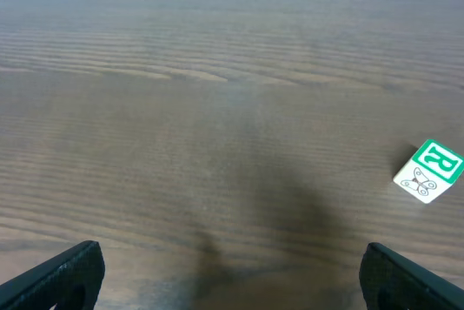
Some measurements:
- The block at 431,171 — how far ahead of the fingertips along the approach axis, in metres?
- Along where the gripper points, the separation between its tips and the block at 431,171 is 0.101 metres.
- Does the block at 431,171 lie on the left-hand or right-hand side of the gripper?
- The block at 431,171 is positioned to the gripper's right.
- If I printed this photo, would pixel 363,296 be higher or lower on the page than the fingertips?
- Pixel 363,296 is lower in the photo.
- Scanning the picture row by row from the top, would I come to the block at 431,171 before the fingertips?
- Yes.
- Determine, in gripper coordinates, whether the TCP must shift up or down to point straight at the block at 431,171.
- For pointing at the block at 431,171, the required vertical shift in the gripper's own frame is down.
